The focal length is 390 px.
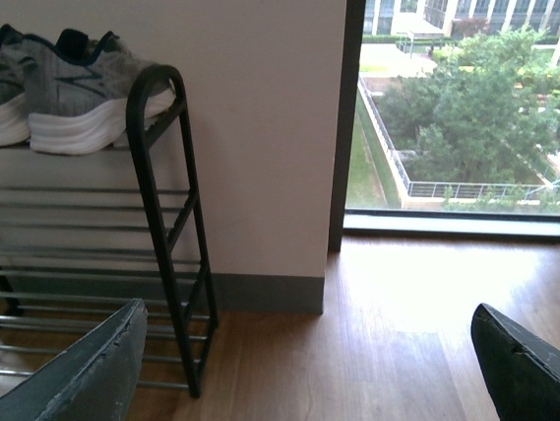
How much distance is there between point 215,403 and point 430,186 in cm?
81.2

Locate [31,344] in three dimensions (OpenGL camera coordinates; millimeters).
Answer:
(-537, -289, -824)

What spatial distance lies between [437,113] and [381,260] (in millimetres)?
415

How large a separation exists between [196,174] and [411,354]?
0.580 meters

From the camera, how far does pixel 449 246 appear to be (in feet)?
3.738

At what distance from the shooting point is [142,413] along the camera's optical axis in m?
0.697

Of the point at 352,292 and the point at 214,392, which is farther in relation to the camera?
the point at 352,292

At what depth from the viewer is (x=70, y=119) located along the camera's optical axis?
1.462 ft

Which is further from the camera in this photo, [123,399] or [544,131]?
[544,131]

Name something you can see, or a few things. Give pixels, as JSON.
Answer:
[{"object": "low window", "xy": [464, 103]}]

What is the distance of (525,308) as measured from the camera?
93.6 cm

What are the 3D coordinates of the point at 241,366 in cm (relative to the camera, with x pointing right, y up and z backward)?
(-7.8, -31.8, -78.8)

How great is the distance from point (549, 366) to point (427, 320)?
0.904 meters

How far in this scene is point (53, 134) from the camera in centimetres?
45.4

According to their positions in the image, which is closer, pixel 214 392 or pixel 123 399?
pixel 123 399

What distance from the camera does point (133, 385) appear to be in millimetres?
91

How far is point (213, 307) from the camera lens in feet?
2.686

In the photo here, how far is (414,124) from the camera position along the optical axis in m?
1.035
